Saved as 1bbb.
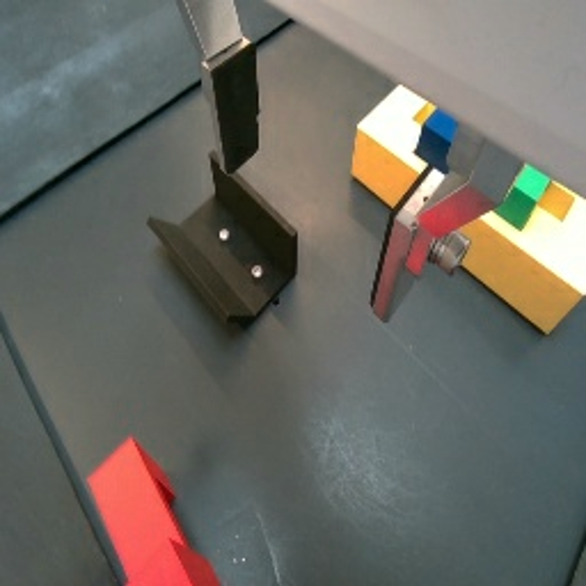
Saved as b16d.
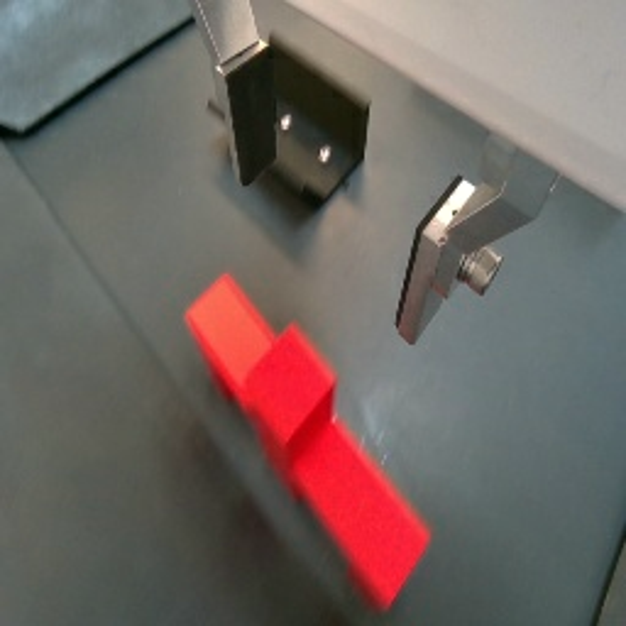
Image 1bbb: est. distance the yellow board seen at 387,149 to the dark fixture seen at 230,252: 179 mm.
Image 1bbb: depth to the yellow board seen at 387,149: 362 mm.
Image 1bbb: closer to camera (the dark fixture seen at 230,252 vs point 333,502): Point 333,502.
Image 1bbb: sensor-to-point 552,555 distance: 256 mm.
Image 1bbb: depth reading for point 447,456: 286 mm.
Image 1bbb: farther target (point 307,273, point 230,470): Point 307,273.
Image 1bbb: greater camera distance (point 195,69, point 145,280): Point 195,69.
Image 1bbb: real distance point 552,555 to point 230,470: 242 mm.
